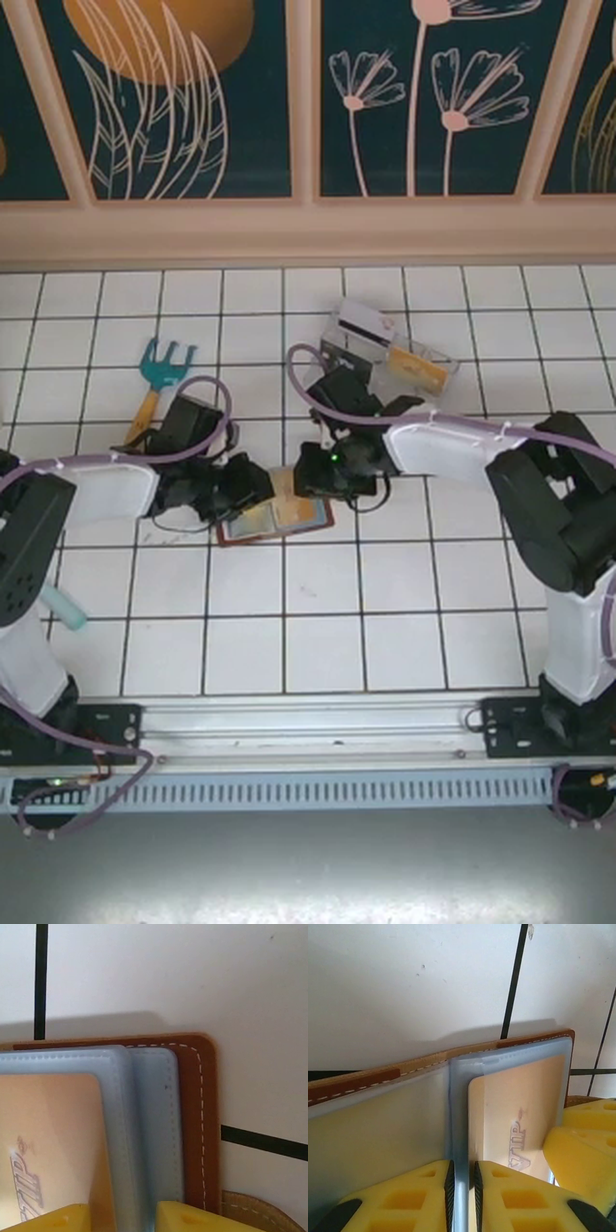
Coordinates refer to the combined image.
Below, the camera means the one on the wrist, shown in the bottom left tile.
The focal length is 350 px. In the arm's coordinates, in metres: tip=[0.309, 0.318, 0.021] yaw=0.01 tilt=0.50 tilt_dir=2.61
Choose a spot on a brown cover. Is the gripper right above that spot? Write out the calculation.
Brown cover: at (199, 1123)
Where the gripper would land: (128, 1216)
Offset right in the picture ≈ 0.016 m
Offset up in the picture ≈ 0.027 m
Picture right, in the arm's axes = (cos(yaw), sin(yaw)) = (cos(0.01), sin(0.01)) = (1.000, 0.010)
Picture up, in the arm's axes = (-sin(yaw), cos(yaw)) = (-0.010, 1.000)
Move = offset right × picture right + offset up × picture up = 0.016 × (1.000, 0.010) + 0.027 × (-0.010, 1.000) = (0.016, 0.027) m
Goal = tip + move = (0.309, 0.318) + (0.016, 0.027) = (0.325, 0.345) m
Length of the move = √(0.016² + 0.027²) = 0.031 m
Lined up (within 0.02 m)? 0.031 ≥ 0.02, so no
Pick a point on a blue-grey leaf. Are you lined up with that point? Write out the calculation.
Blue-grey leaf: at (140, 1140)
Where the gripper would land: (128, 1216)
Offset right in the picture ≈ 0.002 m
Offset up in the picture ≈ 0.021 m
Picture right, in the arm's axes = (cos(yaw), sin(yaw)) = (cos(0.01), sin(0.01)) = (1.000, 0.010)
Picture up, in the arm's axes = (-sin(yaw), cos(yaw)) = (-0.010, 1.000)
Move = offset right × picture right + offset up × picture up = 0.002 × (1.000, 0.010) + 0.021 × (-0.010, 1.000) = (0.002, 0.021) m
Goal = tip + move = (0.309, 0.318) + (0.002, 0.021) = (0.311, 0.339) m
Length of the move = √(0.002² + 0.021²) = 0.021 m
Lined up (within 0.02 m)? 0.021 ≥ 0.02, so no
